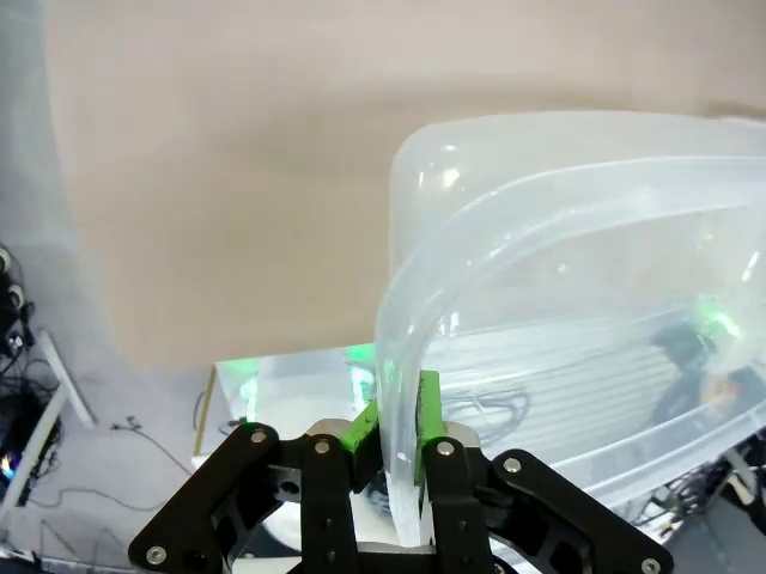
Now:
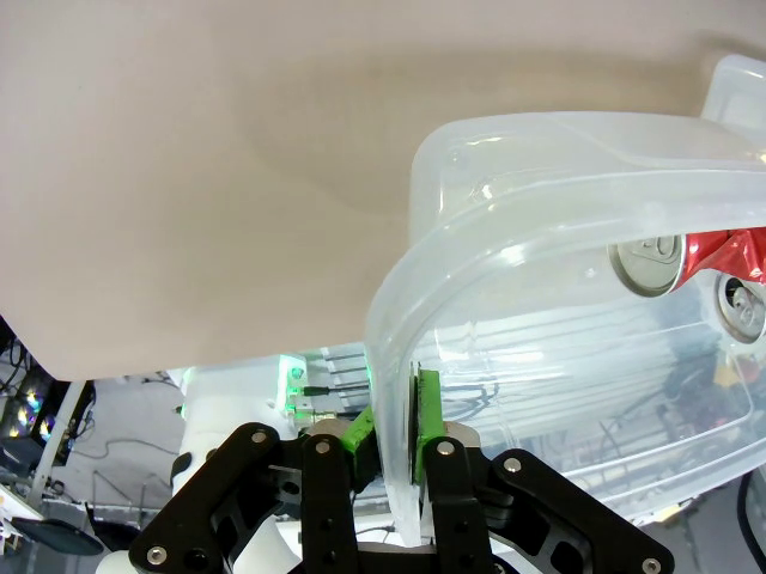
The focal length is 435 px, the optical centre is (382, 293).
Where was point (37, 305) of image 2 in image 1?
[154, 268]
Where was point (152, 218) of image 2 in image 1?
[346, 187]
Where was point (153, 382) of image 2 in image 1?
[123, 429]
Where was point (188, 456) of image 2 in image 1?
hidden
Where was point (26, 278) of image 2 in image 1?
[156, 233]
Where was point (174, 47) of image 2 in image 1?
[417, 47]
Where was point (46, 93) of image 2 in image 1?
[275, 44]
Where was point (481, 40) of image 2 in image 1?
[609, 99]
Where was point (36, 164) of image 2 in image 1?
[233, 109]
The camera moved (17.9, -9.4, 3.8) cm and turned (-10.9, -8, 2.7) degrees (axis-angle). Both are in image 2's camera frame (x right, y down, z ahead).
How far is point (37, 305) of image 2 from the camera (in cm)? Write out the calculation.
Match in image 1: (154, 268)
Lens distortion: too large to triangulate
Depth ~ 32.6 cm
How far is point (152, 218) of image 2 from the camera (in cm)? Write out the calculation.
Match in image 1: (346, 187)
Lens distortion: too large to triangulate
Depth ~ 28.3 cm
